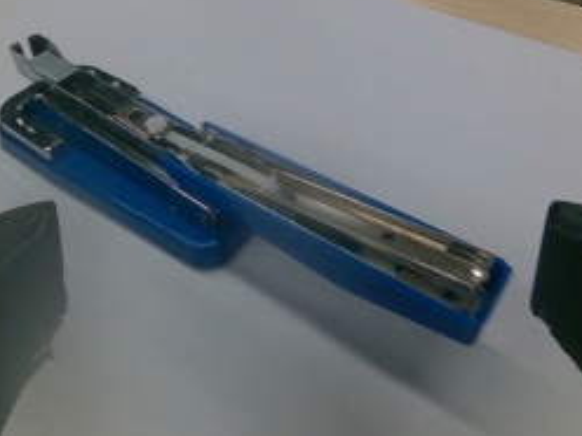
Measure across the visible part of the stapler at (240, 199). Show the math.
True size ≈ 4.7 cm
Edge pixels: (207, 268), (266, 148)
Apparent size = √((266 - 207)² + (268 - 148)²) = 134 px
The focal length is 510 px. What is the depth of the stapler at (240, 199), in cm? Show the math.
Distance = focal length · true size / apparent size = 510 · 4.7 / 134 = 17.9 cm
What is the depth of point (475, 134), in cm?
22.6
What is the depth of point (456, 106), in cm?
23.9
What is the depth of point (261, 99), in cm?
25.1
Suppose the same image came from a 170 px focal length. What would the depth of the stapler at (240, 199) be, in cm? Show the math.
Distance = focal length · true size / apparent size = 170 · 4.7 / 134 = 6.0 cm
